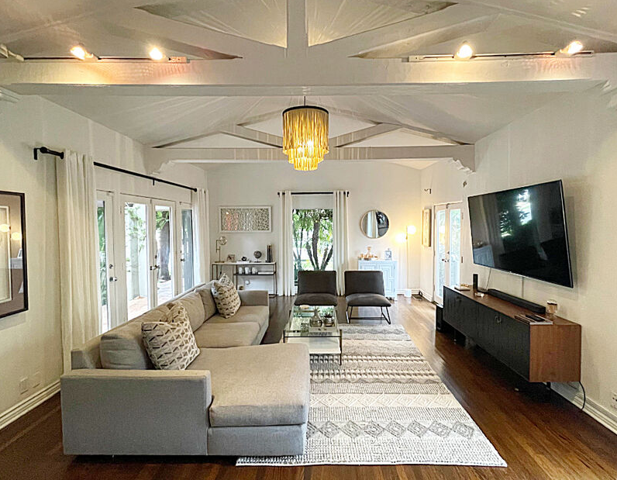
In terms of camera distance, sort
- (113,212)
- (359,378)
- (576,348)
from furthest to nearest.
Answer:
(113,212)
(359,378)
(576,348)

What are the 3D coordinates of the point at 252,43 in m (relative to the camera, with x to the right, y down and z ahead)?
(-0.36, -1.27, 2.42)

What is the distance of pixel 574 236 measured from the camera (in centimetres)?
314

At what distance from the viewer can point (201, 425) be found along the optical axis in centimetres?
245

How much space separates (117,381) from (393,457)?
1.85 meters

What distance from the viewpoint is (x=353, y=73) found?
8.06ft

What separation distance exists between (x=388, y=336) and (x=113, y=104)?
4.23 m

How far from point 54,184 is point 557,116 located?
15.2 ft

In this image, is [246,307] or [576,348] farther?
[246,307]

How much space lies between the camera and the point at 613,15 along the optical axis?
205 cm

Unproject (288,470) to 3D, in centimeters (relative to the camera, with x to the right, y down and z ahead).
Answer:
(-12, 145, 240)

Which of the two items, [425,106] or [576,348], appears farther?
[425,106]

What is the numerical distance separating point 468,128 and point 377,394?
3.29 m

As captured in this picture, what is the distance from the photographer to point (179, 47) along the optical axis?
2.60 m

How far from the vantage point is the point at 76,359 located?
8.58 ft

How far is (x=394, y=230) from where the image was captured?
8061mm

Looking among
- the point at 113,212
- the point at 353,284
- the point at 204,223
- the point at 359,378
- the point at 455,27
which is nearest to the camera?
the point at 455,27

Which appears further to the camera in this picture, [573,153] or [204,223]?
[204,223]

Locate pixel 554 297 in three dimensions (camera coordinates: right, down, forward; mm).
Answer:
(2263, 526, 3403)

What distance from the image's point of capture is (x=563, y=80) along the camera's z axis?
244 centimetres

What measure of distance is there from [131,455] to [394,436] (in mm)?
1801

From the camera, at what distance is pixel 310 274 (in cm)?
662

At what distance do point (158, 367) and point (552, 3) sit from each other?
337 cm
